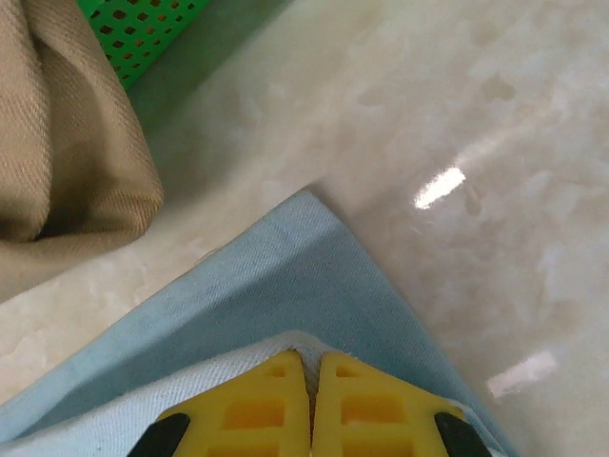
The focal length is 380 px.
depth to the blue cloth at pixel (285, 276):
18.5 centimeters
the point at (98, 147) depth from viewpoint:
11.1 centimeters
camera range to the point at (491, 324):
17.2 centimeters
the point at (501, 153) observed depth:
16.3 centimeters
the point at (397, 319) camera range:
17.7 centimeters
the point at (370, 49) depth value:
16.9 centimeters
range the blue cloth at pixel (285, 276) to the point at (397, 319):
5.7 centimeters
